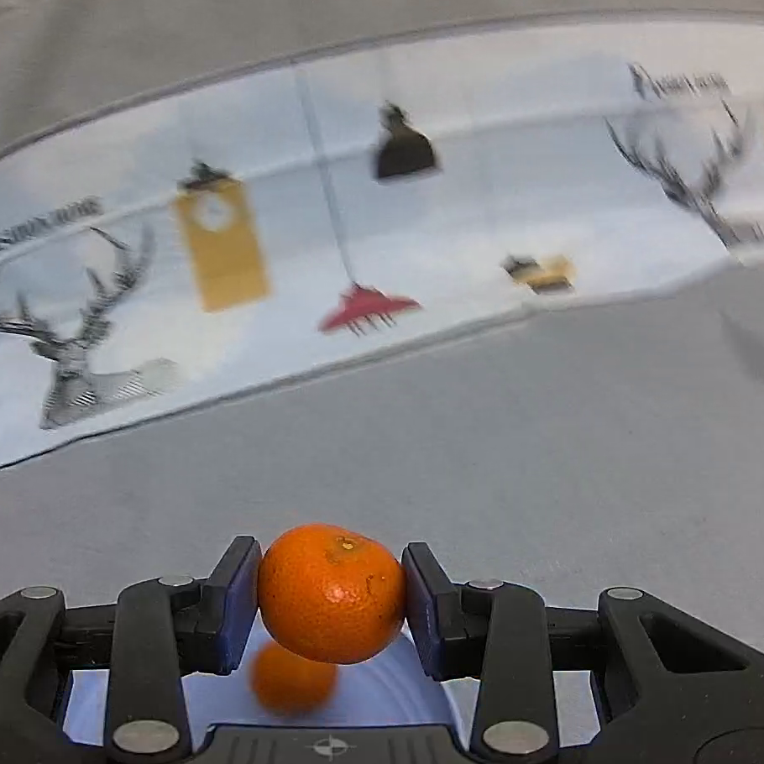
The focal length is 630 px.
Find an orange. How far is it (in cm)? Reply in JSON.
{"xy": [331, 588], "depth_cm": 12.3}
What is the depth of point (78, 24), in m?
0.42
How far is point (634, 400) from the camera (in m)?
0.37
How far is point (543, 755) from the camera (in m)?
0.06
